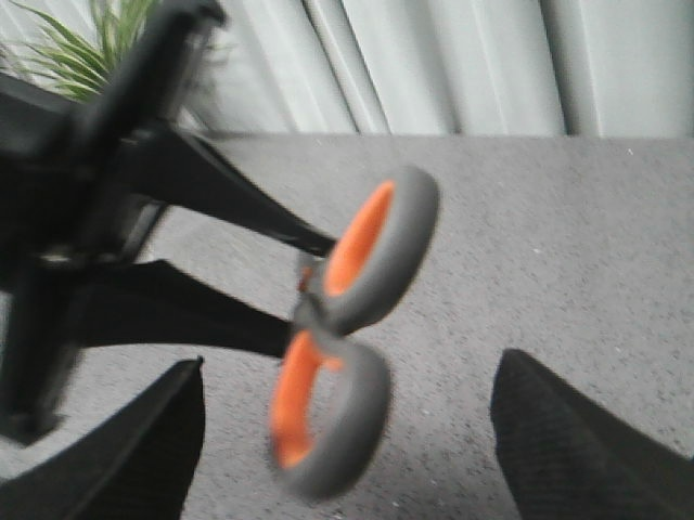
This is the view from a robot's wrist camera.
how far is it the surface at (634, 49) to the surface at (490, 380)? Roughly 36.1 cm.
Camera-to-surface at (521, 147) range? Roughly 64.4 cm.
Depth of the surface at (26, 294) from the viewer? Roughly 16.9 cm.
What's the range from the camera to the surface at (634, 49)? Roughly 52.3 cm.
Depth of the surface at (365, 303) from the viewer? Roughly 13.1 cm.
